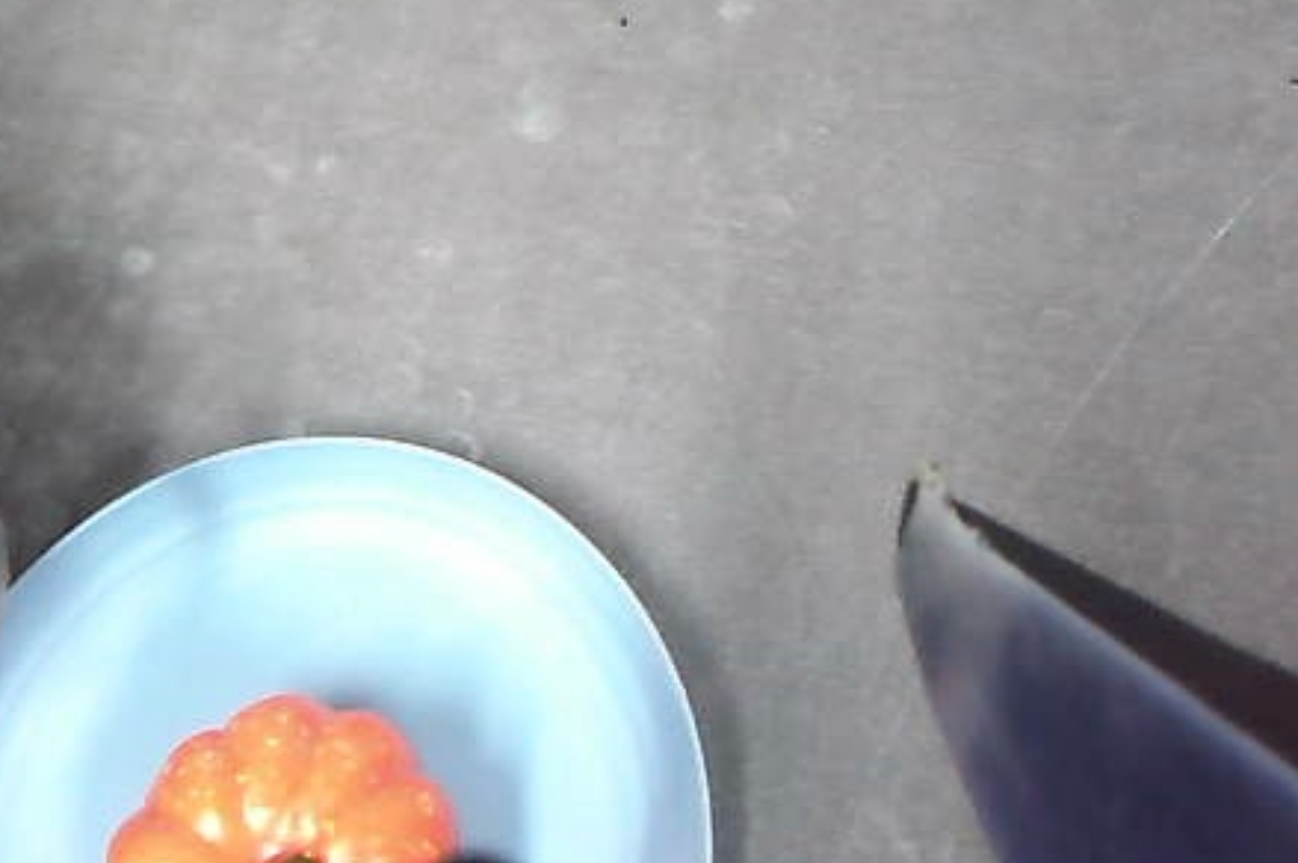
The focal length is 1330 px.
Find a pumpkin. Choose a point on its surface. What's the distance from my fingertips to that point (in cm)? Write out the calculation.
Where the fingertips would meet: pixel (451, 516), depth ~ 13.4 cm
Pumpkin: pixel (273, 831), depth ~ 28.5 cm
Forward = object depth - fingertip depth = 28.5 - 13.4 = 15.1 cm
Right of the fingertips ~ -3.8 cm
Down from the fingertips ~ 9.6 cm
Distance = sqrt(forward**2 + right**2 + down**2) = sqrt(15.1**2 + (-3.8)**2 + 9.6**2) = 18.3 cm
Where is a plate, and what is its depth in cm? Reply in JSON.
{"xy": [368, 619], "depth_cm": 36.7}
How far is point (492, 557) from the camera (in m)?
0.366
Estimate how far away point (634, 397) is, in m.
0.401
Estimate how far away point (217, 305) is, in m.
0.434
